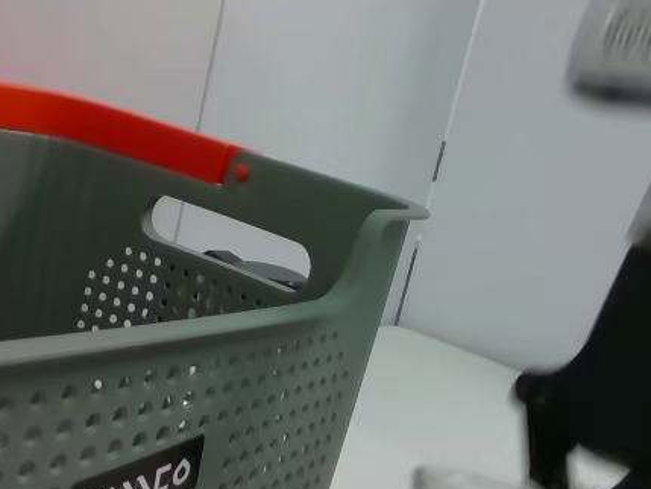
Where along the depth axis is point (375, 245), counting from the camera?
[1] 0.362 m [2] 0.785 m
1
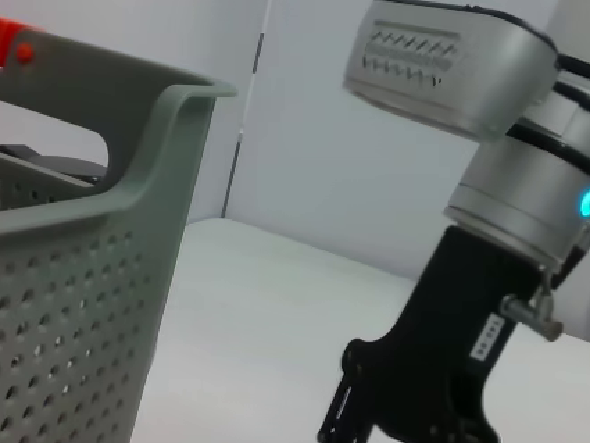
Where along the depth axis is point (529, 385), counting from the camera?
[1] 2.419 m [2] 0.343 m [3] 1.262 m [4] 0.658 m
4
